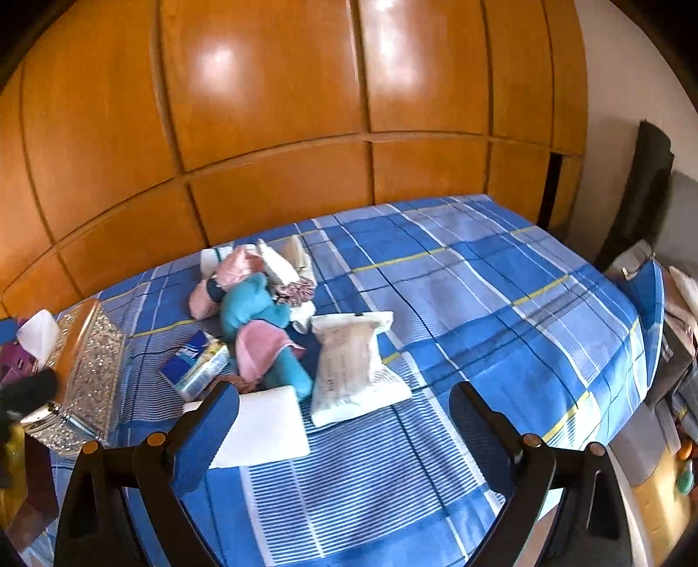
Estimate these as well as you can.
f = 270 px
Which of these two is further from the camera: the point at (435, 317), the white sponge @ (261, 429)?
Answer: point at (435, 317)
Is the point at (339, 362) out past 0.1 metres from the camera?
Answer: yes
